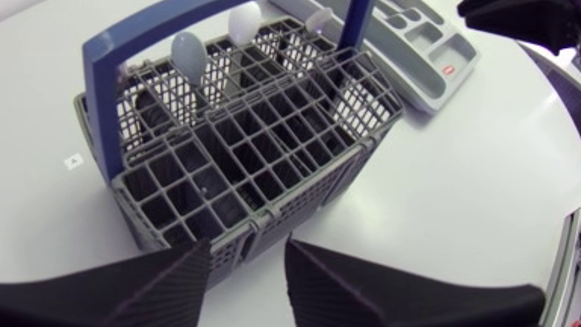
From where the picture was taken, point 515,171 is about 459 mm away.
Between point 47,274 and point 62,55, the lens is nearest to point 47,274.
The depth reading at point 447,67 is 555 mm.
